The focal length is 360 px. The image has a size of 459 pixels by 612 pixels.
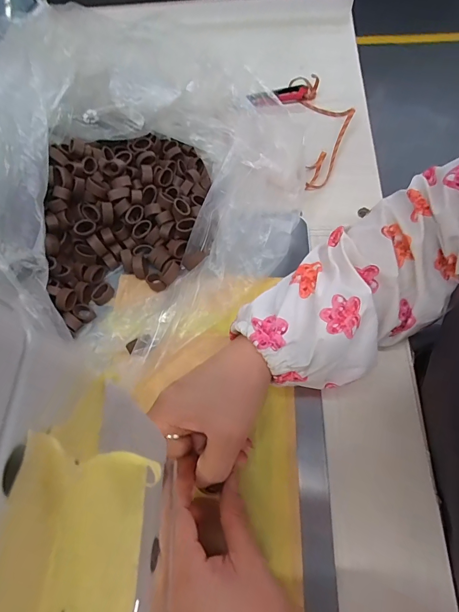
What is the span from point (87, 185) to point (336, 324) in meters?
0.26

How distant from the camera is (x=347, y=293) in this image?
0.24 meters

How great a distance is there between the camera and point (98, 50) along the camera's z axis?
1.337 feet

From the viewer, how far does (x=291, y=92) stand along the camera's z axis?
1.430 ft

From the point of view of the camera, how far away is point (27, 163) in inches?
11.40

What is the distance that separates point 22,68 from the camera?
0.35m

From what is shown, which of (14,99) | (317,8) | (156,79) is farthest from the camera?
(317,8)

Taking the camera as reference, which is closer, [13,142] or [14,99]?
[13,142]

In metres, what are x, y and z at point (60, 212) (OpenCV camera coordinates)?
(-0.153, -0.085, 0.328)

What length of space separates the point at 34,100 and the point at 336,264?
31.4cm

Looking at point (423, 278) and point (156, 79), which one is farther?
point (156, 79)

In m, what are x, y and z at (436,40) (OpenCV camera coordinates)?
(1.106, -1.420, 1.924)

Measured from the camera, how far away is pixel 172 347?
0.31 metres

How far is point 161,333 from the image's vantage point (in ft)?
0.98

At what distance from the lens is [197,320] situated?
1.046 ft

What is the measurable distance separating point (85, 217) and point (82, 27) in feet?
0.81

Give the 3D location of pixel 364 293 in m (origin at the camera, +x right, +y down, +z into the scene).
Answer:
(0.091, -0.008, 0.243)

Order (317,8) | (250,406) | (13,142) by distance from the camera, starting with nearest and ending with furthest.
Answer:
(250,406)
(13,142)
(317,8)

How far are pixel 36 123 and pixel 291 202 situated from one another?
0.812 ft

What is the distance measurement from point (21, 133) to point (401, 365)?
376mm

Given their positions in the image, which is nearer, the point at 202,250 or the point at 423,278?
the point at 423,278

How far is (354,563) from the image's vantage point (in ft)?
0.81

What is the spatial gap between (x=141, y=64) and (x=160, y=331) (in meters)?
0.30
